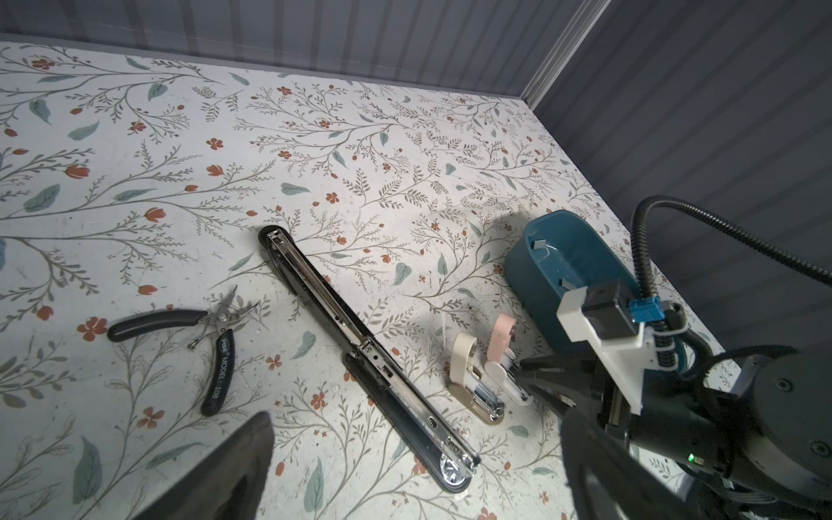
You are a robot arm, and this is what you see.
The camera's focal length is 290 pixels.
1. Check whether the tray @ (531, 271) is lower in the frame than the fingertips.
No.
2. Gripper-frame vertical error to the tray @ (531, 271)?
Move the gripper 0.087 m down.
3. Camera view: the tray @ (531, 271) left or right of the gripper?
Right, judging by the image.
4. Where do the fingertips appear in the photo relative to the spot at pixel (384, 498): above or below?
In the photo, the fingertips are above the spot at pixel (384, 498).
